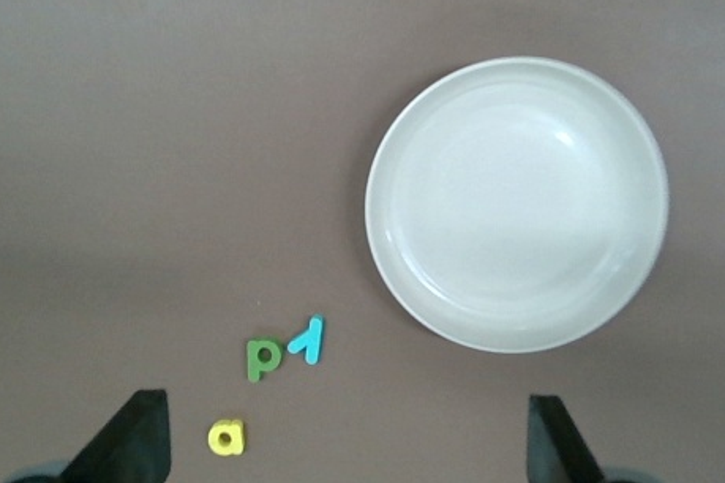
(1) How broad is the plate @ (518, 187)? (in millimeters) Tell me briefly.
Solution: Measured across, the plate @ (518, 187) comes to 198 mm.
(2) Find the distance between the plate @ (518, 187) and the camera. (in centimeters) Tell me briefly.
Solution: In this image, the depth of the plate @ (518, 187) is roughly 42.2 cm.
